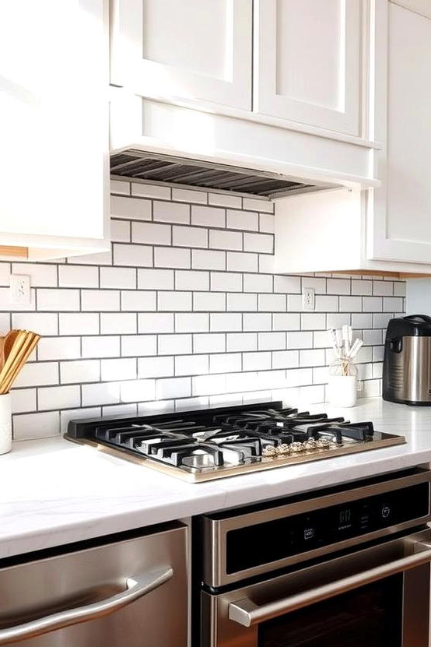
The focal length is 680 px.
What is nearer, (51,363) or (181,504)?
(181,504)

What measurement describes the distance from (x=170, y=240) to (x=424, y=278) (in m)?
1.22

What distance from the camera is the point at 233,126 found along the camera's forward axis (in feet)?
5.64

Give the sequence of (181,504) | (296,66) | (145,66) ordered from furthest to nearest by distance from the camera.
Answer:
(296,66)
(145,66)
(181,504)

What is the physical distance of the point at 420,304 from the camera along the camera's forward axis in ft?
9.30

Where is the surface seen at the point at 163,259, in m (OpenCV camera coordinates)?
(-0.16, -0.19, 2.07)

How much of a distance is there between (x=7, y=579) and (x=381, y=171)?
1.65 m

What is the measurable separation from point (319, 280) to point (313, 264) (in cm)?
28

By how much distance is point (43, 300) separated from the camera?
72.3 inches

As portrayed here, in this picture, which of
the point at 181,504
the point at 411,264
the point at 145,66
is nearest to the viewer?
the point at 181,504

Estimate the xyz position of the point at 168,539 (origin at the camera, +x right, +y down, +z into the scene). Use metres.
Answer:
(-0.09, 0.41, 1.29)

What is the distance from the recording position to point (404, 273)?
265cm

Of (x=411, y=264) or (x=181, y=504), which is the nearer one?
(x=181, y=504)

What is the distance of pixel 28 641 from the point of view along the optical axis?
3.65 feet

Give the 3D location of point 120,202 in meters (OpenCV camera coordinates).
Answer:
(-0.27, -0.35, 1.97)

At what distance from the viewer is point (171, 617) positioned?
130cm

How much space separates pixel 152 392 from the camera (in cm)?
206

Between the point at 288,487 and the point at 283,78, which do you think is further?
the point at 283,78

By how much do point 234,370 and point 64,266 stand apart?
69cm

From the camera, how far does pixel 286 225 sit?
233cm

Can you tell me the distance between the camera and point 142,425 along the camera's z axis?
1897mm

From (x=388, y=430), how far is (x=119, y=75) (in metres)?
1.24

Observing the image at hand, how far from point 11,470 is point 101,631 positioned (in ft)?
1.45
